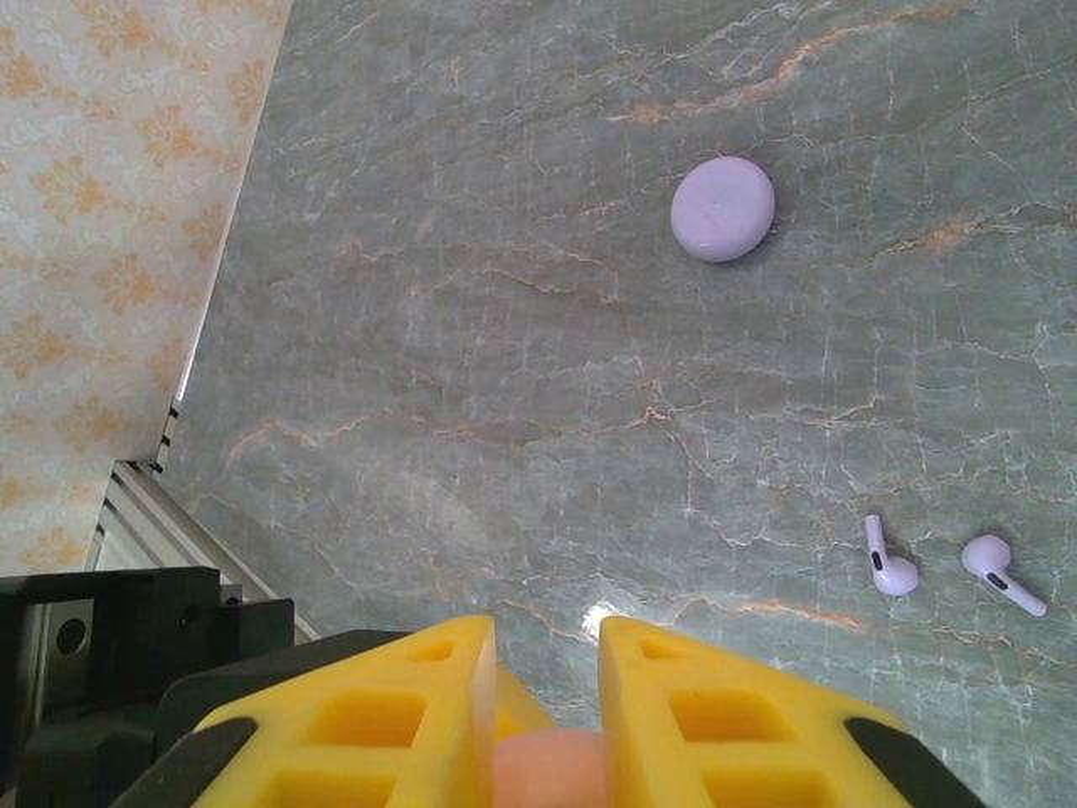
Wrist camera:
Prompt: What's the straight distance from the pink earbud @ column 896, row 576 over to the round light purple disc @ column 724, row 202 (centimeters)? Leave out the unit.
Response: 17.8

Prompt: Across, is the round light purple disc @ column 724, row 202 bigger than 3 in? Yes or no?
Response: no

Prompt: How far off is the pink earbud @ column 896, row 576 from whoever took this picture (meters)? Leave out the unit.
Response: 0.262

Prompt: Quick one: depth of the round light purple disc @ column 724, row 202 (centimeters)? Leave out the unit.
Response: 30.6

